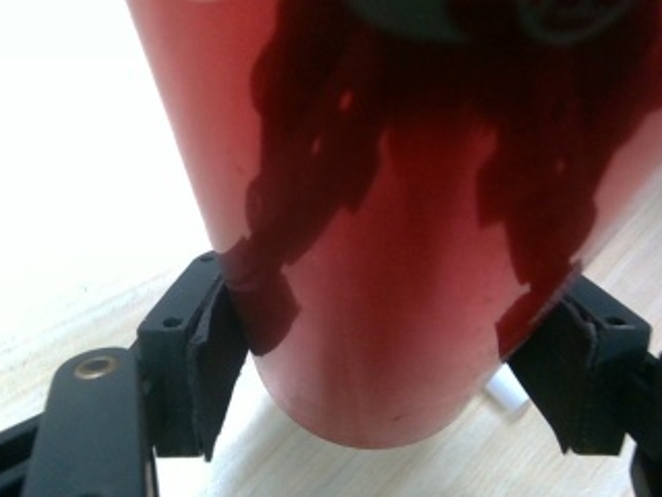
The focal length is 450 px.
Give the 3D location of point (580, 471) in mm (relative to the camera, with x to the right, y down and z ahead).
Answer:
(75, 67, 134)

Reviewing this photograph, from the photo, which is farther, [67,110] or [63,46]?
[63,46]

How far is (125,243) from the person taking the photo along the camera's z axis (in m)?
0.176

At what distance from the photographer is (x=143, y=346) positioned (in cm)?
7.0

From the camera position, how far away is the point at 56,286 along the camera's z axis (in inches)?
6.31

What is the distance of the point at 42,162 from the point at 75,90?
0.200 ft

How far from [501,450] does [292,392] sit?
0.083 m

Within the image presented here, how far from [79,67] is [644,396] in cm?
29.7

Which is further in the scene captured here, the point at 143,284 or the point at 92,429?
the point at 143,284

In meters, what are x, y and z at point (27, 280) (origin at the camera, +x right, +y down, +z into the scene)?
(-0.110, 0.012, 0.161)

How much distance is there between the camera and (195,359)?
70 mm

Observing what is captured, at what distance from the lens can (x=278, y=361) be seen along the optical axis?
8.2 centimetres

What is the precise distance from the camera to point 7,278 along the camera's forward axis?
161 millimetres

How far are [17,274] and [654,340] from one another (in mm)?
237

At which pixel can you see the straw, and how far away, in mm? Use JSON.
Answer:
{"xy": [507, 394], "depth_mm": 147}

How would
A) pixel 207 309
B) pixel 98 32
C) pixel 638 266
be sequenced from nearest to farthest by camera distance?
pixel 207 309, pixel 638 266, pixel 98 32

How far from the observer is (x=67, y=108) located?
0.229 m

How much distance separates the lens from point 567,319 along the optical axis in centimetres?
7.7
